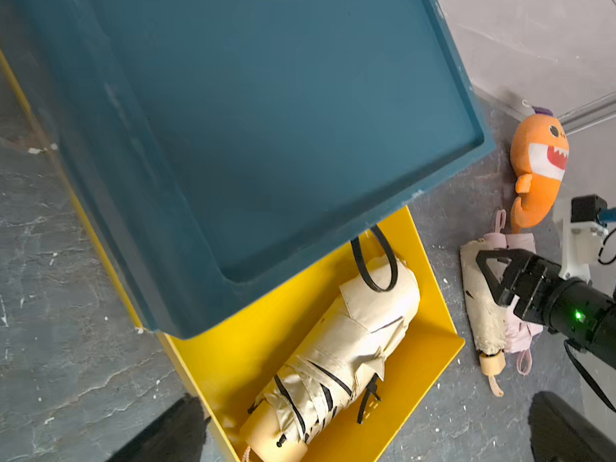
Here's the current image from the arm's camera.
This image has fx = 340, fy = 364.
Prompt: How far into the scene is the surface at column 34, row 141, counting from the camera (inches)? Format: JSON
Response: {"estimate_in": 11.3}

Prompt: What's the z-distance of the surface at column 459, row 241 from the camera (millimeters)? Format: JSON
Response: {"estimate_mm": 495}

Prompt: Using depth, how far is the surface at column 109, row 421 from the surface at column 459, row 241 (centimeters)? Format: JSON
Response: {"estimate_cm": 45.0}

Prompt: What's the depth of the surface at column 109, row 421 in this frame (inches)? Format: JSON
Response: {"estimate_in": 10.8}

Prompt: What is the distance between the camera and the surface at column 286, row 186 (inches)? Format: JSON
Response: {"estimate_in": 4.8}

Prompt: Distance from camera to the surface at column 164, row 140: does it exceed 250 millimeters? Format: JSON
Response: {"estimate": false}

